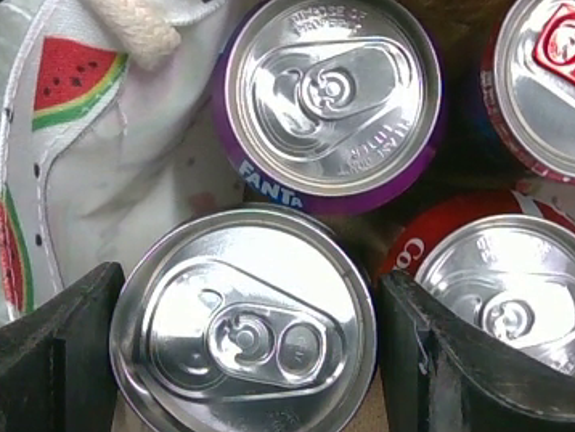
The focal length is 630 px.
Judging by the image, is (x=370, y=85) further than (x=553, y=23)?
Yes

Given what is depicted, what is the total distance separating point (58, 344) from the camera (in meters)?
0.100

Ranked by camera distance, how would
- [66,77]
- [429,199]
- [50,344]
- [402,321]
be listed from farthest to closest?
[429,199]
[66,77]
[402,321]
[50,344]

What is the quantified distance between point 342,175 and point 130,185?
6.0cm

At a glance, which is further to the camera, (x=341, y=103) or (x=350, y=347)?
(x=341, y=103)

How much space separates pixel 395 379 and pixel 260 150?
2.53 inches

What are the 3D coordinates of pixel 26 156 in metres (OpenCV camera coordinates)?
(-0.062, -0.014, 0.149)

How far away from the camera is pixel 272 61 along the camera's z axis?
158mm

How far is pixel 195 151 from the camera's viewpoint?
0.198 meters

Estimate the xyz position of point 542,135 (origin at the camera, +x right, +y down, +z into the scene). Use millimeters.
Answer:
(57, -18, 141)

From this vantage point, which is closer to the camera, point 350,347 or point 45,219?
point 350,347

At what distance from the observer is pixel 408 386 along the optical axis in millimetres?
122

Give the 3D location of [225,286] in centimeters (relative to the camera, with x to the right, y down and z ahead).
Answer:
(-1.3, 1.4, 12.9)

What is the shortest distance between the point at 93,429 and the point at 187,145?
0.096 m

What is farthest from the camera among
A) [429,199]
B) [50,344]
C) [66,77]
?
[429,199]

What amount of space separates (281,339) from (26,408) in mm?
54

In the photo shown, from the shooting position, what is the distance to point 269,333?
5.06 inches

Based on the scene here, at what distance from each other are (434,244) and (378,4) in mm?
62

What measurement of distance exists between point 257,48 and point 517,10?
6.2 cm

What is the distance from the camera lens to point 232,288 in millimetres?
129

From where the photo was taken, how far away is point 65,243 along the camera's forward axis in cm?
16.1

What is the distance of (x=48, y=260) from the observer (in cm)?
15.6

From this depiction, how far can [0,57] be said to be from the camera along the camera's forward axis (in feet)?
0.904
